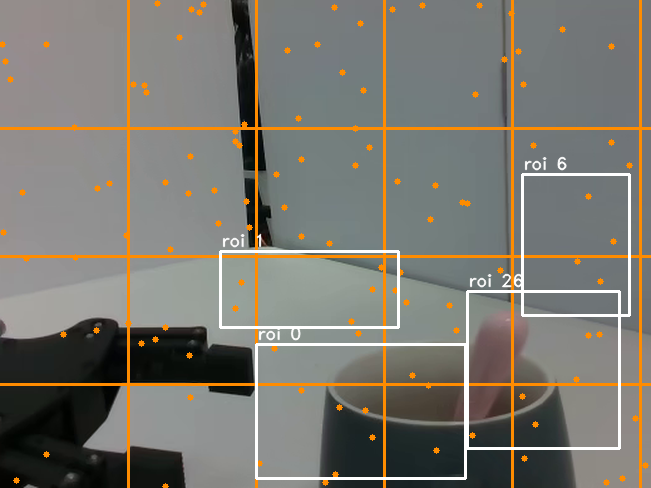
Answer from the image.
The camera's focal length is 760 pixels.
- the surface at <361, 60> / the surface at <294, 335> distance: 30cm
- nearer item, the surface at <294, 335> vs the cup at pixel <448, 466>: The cup at pixel <448, 466>
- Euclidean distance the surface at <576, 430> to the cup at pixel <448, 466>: 20cm
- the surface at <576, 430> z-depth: 41cm
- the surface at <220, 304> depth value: 70cm
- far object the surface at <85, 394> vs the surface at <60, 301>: The surface at <60, 301>
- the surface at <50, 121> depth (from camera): 77cm
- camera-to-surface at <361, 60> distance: 75cm
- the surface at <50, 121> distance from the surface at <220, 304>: 26cm
